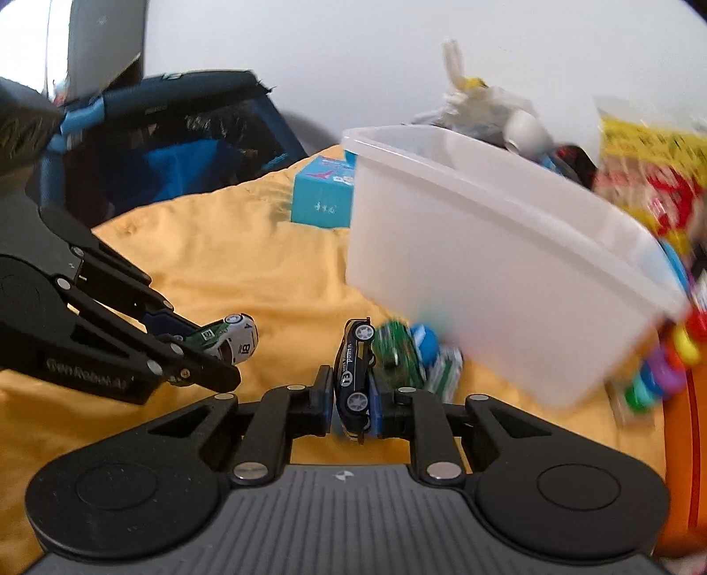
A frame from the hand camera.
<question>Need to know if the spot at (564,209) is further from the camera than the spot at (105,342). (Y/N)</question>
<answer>Y</answer>
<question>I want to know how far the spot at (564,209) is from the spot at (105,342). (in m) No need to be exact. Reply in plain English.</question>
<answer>As the crow flies, the spot at (564,209) to the spot at (105,342) is 0.38m.</answer>
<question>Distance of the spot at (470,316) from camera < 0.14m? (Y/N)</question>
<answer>N</answer>
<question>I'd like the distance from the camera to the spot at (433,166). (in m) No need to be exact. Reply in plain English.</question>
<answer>The z-distance from the camera to the spot at (433,166) is 0.19m.</answer>
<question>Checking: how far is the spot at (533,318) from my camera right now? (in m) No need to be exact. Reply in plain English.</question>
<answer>The spot at (533,318) has a depth from the camera of 0.20m.</answer>
